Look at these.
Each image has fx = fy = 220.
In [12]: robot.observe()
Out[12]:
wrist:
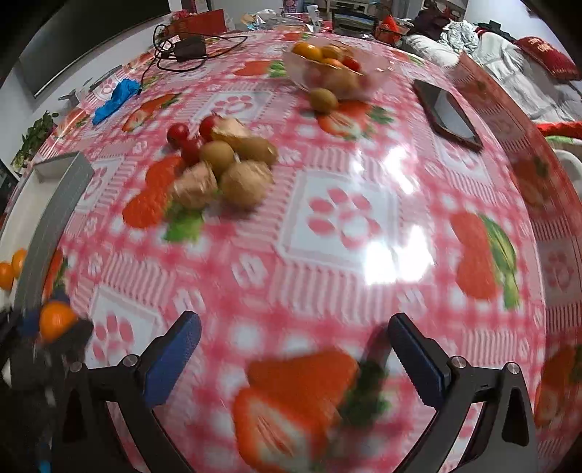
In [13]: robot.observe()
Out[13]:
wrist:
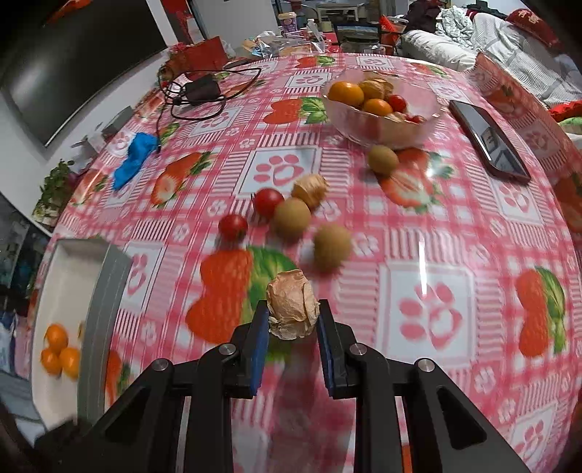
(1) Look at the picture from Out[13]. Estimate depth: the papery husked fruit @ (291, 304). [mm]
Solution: 110 mm.
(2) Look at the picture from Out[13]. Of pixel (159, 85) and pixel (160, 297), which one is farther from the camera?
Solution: Pixel (159, 85).
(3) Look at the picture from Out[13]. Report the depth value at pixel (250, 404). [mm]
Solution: 113 mm.
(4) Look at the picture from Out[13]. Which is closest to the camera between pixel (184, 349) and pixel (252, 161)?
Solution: Pixel (184, 349).
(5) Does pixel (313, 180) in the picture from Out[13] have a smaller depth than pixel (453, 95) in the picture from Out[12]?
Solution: Yep.
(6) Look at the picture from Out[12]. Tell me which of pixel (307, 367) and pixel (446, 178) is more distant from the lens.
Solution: Pixel (446, 178).
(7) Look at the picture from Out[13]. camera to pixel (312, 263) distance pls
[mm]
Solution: 151 mm.
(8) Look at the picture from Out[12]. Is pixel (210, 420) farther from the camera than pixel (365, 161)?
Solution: Nope.
